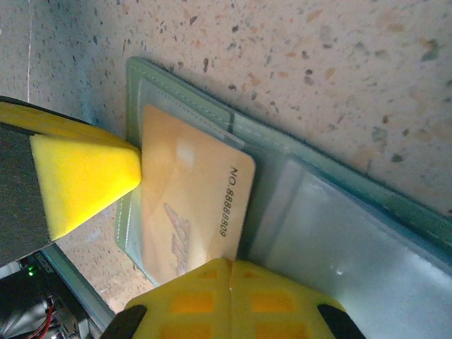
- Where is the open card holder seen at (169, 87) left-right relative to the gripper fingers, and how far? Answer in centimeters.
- Left by 2 cm.
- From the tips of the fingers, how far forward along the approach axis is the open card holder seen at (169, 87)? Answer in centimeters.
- 3 cm.
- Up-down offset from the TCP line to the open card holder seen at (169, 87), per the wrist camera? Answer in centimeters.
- Up by 6 cm.
